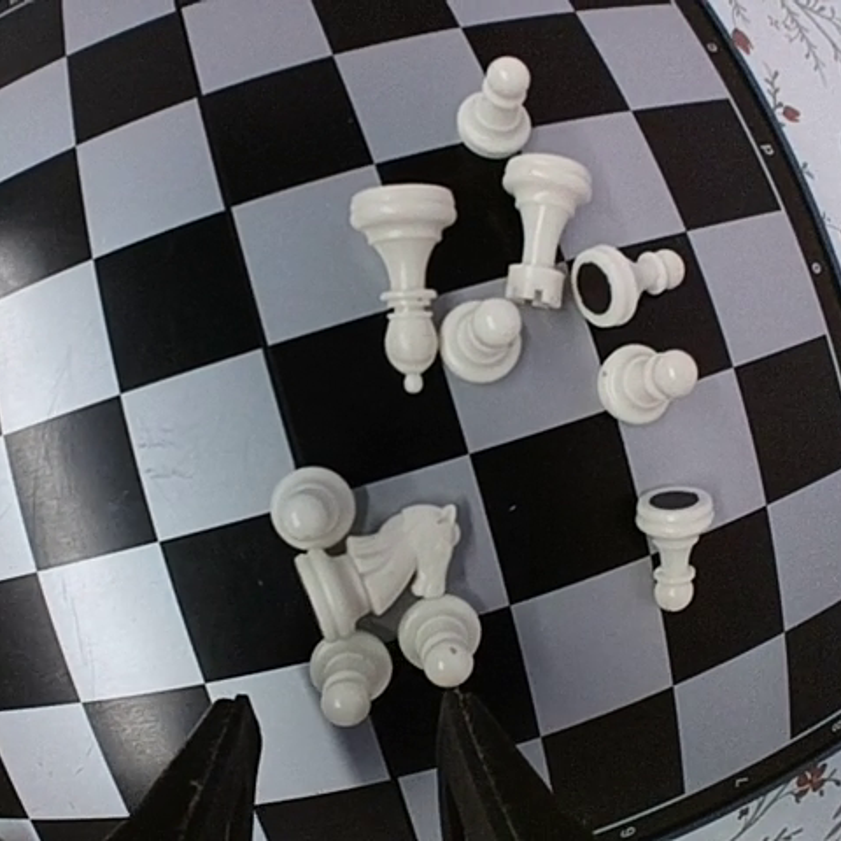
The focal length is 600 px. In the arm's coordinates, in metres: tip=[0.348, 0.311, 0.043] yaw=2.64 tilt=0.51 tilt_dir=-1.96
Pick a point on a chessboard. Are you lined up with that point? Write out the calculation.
Chessboard: at (128, 281)
Where the gripper would land: (343, 722)
Error right in the picture ≈ -0.045 m
Error up in the picture ≈ 0.085 m
Picture right, in the arm's axes = (cos(yaw), sin(yaw)) = (cos(2.64), sin(2.64)) = (-0.877, 0.481)
Picture up, in the arm's axes = (-sin(yaw), cos(yaw)) = (-0.481, -0.877)
Move = error right × picture right + error up × picture up = -0.045 × (-0.877, 0.481) + 0.085 × (-0.481, -0.877) = (-0.001, -0.096) m
Goal = tip + move = (0.348, 0.311) + (-0.001, -0.096) = (0.347, 0.215) m
Distance to move = √((-0.001)² + (-0.096)²) = 0.096 m
Lined up (within 0.02 m)? 0.096 ≥ 0.02, so no
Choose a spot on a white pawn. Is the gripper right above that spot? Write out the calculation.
White pawn: at (494, 123)
Where the gripper would land: (343, 722)
Error right in the picture ≈ 0.032 m
Error up in the picture ≈ 0.111 m
Picture right, in the arm's axes = (cos(yaw), sin(yaw)) = (cos(2.64), sin(2.64)) = (-0.877, 0.481)
Picture up, in the arm's axes = (-sin(yaw), cos(yaw)) = (-0.481, -0.877)
Move = error right × picture right + error up × picture up = 0.032 × (-0.877, 0.481) + 0.111 × (-0.481, -0.877) = (-0.081, -0.082) m
Goal = tip + move = (0.348, 0.311) + (-0.081, -0.082) = (0.267, 0.229) m
Distance to move = √((-0.081)² + (-0.082)²) = 0.115 m
Lined up (within 0.02 m)? 0.115 ≥ 0.02, so no
